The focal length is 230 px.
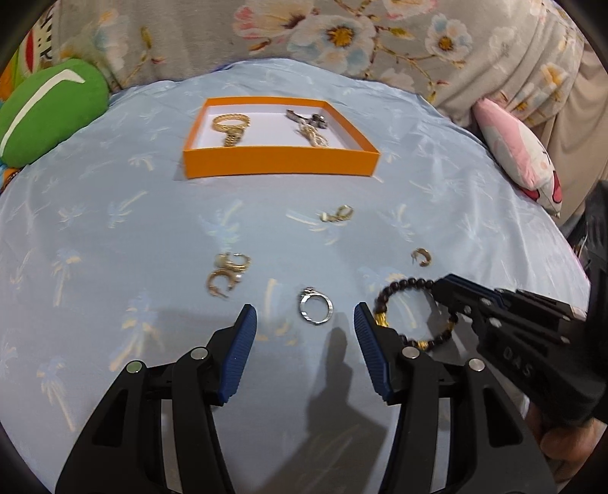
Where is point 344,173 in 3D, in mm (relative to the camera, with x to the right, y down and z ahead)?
(45, -80, 246)

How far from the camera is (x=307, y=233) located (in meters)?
0.182

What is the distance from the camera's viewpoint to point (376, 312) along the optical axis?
0.472ft

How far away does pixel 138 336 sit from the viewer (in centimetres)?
10.6

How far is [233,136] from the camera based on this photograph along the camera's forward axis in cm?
25.0

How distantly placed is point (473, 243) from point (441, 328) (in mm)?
133

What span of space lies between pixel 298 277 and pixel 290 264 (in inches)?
0.45

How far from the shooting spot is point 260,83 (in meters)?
0.406

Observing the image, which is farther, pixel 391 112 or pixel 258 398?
pixel 391 112

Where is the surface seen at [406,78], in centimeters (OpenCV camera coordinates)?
(29.8, -48.8, 50.1)

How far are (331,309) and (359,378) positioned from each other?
47 mm

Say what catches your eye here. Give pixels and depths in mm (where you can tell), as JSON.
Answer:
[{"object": "orange box", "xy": [281, 162], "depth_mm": 217}, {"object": "gold bracelet", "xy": [230, 125]}, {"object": "pink pillow", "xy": [521, 151]}, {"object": "green cushion", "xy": [45, 110]}, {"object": "silver ring", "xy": [315, 308]}]

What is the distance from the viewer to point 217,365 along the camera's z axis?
7.1 cm

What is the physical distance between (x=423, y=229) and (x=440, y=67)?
0.622 metres

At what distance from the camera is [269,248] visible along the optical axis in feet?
0.544

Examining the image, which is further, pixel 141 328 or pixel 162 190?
pixel 162 190

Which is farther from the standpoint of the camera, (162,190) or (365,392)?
(162,190)

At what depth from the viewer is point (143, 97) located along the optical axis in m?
0.320
